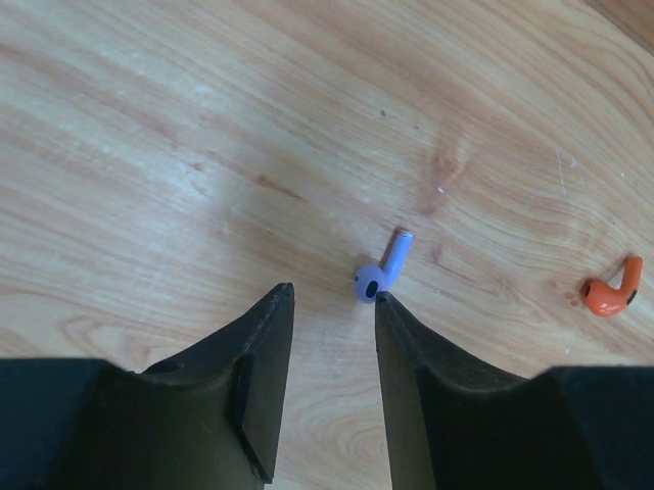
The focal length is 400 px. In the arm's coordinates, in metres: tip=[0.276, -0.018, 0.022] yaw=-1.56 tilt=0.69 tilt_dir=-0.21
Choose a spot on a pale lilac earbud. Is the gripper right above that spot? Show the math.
Pale lilac earbud: at (373, 280)
Where the gripper would land: (326, 287)
Gap right in the picture ≈ 0.019 m
Gap up in the picture ≈ 0.003 m
Picture right, in the arm's axes = (cos(yaw), sin(yaw)) = (cos(-1.56), sin(-1.56)) = (0.011, -1.000)
Picture up, in the arm's axes = (-sin(yaw), cos(yaw)) = (1.000, 0.011)
Move = gap right · picture right + gap up · picture up = 0.019 · (0.011, -1.000) + 0.003 · (1.000, 0.011) = (0.003, -0.019) m
Goal = tip + move = (0.276, -0.018) + (0.003, -0.019) = (0.279, -0.037) m
Length of the move = √(0.003² + (-0.019)²) = 0.019 m
Lined up (within 0.02 m)? 0.019 < 0.02, so yes
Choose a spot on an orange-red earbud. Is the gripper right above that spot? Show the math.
Orange-red earbud: at (605, 300)
Where the gripper would land: (326, 287)
Gap right in the picture ≈ 0.124 m
Gap up in the picture ≈ -0.008 m
Picture right, in the arm's axes = (cos(yaw), sin(yaw)) = (cos(-1.56), sin(-1.56)) = (0.011, -1.000)
Picture up, in the arm's axes = (-sin(yaw), cos(yaw)) = (1.000, 0.011)
Move = gap right · picture right + gap up · picture up = 0.124 · (0.011, -1.000) + (-0.008) · (1.000, 0.011) = (-0.007, -0.124) m
Goal = tip + move = (0.276, -0.018) + (-0.007, -0.124) = (0.269, -0.142) m
Length of the move = √((-0.007)² + (-0.124)²) = 0.124 m
Lined up (within 0.02 m)? 0.124 ≥ 0.02, so no
